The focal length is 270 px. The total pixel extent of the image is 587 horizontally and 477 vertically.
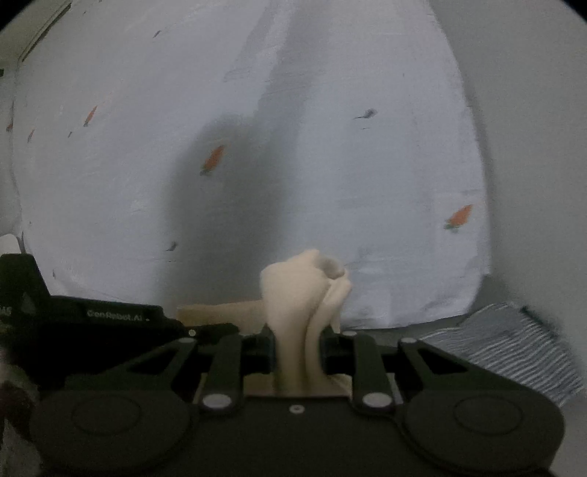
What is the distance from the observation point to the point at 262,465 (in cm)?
3.7

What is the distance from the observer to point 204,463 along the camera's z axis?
0.118 ft

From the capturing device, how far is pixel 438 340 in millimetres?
244

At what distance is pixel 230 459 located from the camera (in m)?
0.04
